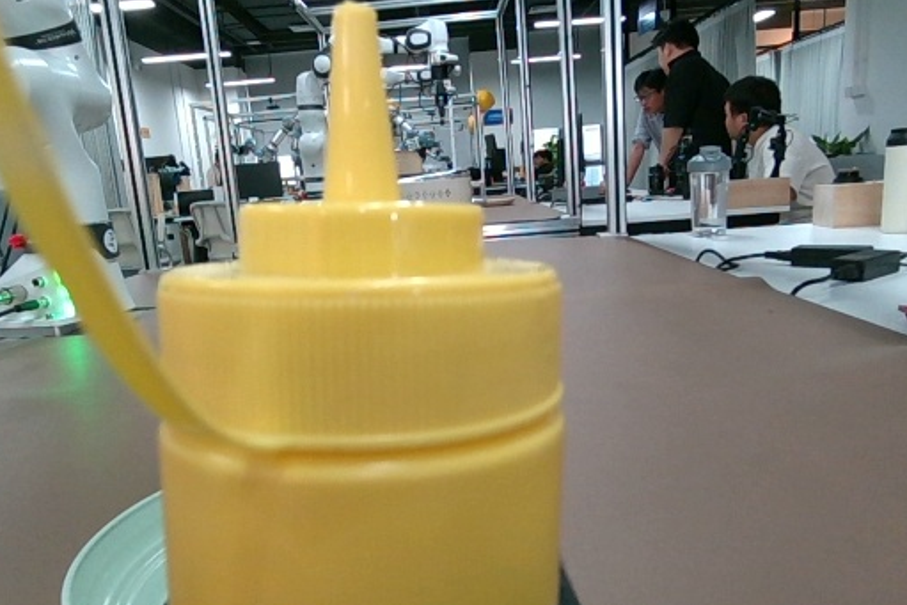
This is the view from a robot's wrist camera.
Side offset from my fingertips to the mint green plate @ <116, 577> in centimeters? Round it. left: 13 cm
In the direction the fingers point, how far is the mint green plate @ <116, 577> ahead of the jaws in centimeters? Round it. around 14 cm
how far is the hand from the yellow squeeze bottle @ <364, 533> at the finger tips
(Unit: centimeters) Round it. around 9 cm
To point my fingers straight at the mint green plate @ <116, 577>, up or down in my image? down
